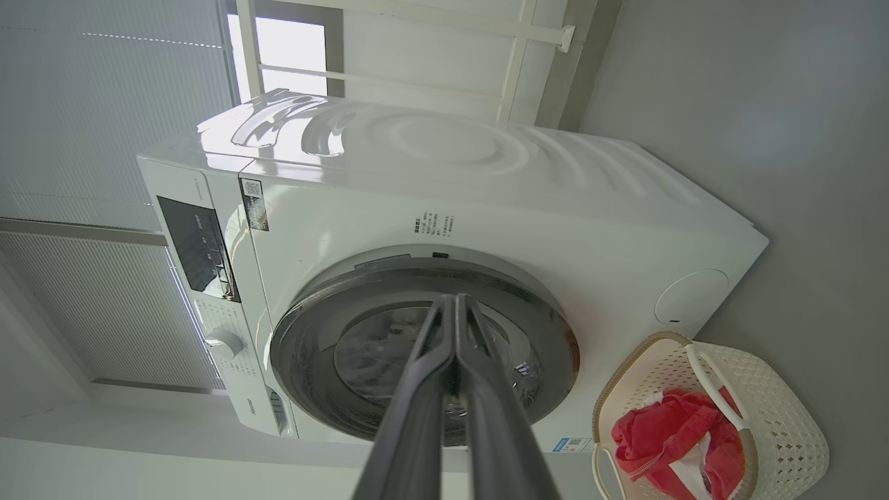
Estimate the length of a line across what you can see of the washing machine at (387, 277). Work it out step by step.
Real size ~ 76.1 cm
Opposite edges: (169, 246), (703, 324)
Apparent size = sqrt((703 - 169)**2 + (324 - 246)**2) = 540 px
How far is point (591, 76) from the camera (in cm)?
100.3
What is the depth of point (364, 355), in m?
0.561
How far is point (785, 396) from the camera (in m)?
0.363
